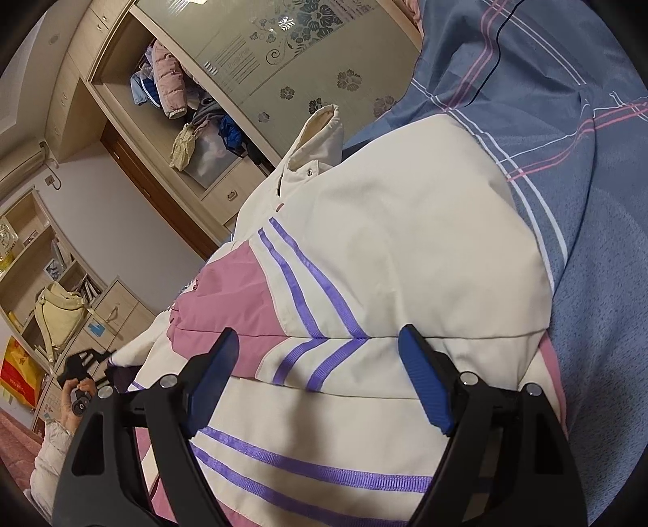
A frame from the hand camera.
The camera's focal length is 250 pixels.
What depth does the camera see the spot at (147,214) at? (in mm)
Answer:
about 1856 millimeters
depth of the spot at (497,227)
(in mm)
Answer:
about 84 millimeters
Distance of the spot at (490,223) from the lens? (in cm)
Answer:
about 8.6 centimeters
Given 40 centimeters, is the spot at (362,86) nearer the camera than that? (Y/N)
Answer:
N
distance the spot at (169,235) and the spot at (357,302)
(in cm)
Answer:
about 237.7 centimeters
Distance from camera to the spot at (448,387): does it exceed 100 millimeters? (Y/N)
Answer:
N
